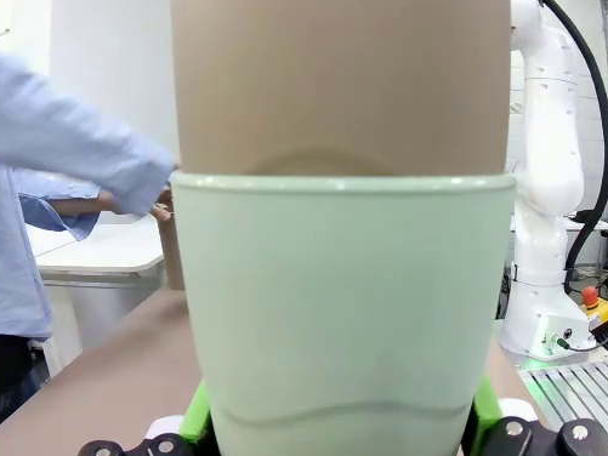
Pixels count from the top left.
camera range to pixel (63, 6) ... 1.7 m
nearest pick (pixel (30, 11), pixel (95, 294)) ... Pixel (30, 11)
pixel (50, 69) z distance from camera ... 1.7 m
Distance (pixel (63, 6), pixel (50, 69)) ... 0.3 m
